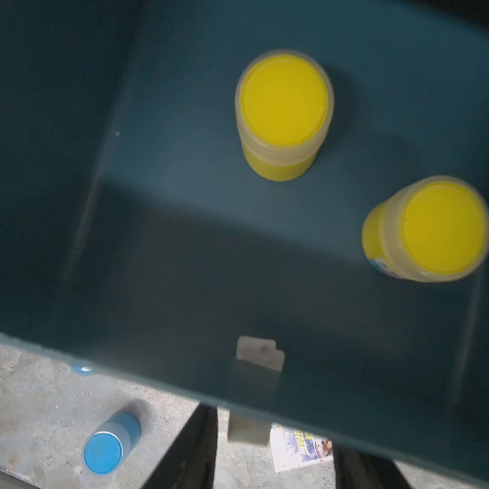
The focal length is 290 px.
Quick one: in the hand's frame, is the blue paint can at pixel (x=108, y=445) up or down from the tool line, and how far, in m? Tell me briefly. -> Move 0.159 metres down.
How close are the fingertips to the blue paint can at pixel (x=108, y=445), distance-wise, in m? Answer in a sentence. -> The blue paint can at pixel (x=108, y=445) lies roughly 0.227 metres from the fingertips.
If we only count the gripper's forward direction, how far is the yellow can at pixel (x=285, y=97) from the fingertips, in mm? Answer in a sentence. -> The forward offset of the yellow can at pixel (x=285, y=97) from the gripper's fingertips along the gripper's pointing direction is 50 millimetres.
